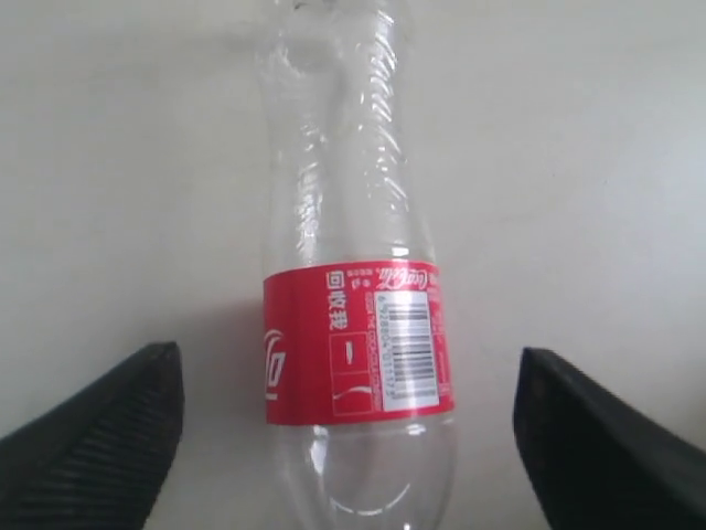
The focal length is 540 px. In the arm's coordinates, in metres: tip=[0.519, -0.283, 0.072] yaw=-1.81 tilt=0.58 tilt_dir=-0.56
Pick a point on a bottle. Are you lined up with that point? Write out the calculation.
Bottle: pixel (359, 394)
Spot straight below the gripper: (328, 375)
Error right in the image ~ 0.008 m
Error up in the image ~ -0.005 m
Image right, in the arm's axes = (cos(yaw), sin(yaw)) = (cos(-1.81), sin(-1.81)) = (-0.237, -0.972)
Image up, in the arm's axes = (-sin(yaw), cos(yaw)) = (0.972, -0.237)
Move = error right * image right + error up * image up = 0.008 * (-0.237, -0.972) + (-0.005) * (0.972, -0.237) = (-0.007, -0.007) m
New position = tip + move = (0.519, -0.283) + (-0.007, -0.007) = (0.512, -0.290) m
Distance to move = sqrt((-0.007)**2 + (-0.007)**2) = 0.010 m
Lined up (within 0.02 m)? 0.010 < 0.02, so yes
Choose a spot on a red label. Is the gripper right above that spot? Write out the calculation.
Red label: pixel (356, 339)
Spot straight below the gripper: (328, 375)
Error right in the image ~ 0.008 m
Error up in the image ~ 0.010 m
Image right, in the arm's axes = (cos(yaw), sin(yaw)) = (cos(-1.81), sin(-1.81)) = (-0.237, -0.972)
Image up, in the arm's axes = (-sin(yaw), cos(yaw)) = (0.972, -0.237)
Move = error right * image right + error up * image up = 0.008 * (-0.237, -0.972) + 0.010 * (0.972, -0.237) = (0.008, -0.010) m
New position = tip + move = (0.519, -0.283) + (0.008, -0.010) = (0.527, -0.293) m
Distance to move = sqrt(0.008**2 + (-0.010)**2) = 0.013 m
Lined up (within 0.02 m)? 0.013 < 0.02, so yes
